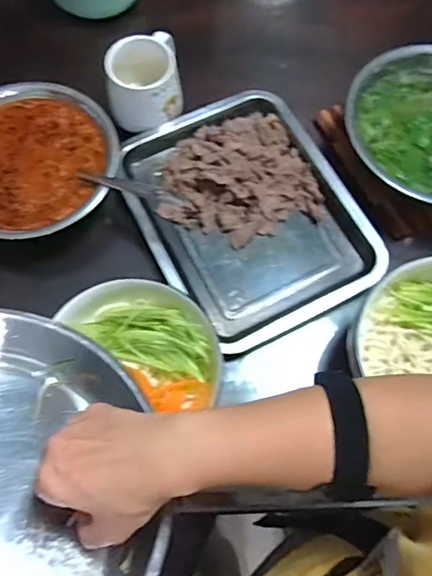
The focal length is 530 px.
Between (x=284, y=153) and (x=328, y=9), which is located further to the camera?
(x=328, y=9)

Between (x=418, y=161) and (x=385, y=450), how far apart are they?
42.1 centimetres

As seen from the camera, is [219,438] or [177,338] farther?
[177,338]

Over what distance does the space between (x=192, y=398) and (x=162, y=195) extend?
10.03 inches

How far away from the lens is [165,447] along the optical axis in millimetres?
342

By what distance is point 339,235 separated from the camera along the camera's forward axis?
63.8 centimetres

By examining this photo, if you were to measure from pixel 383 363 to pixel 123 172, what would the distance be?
1.231 ft

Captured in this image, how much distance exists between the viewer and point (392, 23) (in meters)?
1.200

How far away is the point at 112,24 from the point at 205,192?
344mm

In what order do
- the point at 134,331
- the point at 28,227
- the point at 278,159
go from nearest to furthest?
the point at 134,331
the point at 28,227
the point at 278,159

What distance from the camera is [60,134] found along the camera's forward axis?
24.97 inches

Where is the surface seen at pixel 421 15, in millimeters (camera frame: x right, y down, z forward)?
(455, -607, 1168)

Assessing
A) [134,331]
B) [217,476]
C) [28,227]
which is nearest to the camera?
[217,476]

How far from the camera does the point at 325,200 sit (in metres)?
0.658

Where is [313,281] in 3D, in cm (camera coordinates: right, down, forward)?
(11.4, -0.8, 62.4)

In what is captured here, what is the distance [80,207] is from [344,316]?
0.320 metres

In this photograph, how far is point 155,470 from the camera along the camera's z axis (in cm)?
34.0

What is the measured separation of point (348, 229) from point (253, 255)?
0.391 ft

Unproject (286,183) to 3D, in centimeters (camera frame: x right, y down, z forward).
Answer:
(8.6, -12.9, 65.2)

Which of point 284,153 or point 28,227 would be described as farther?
point 284,153

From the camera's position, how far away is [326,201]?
65.8 cm

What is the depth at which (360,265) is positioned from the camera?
61.9 centimetres

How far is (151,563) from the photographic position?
0.371 meters
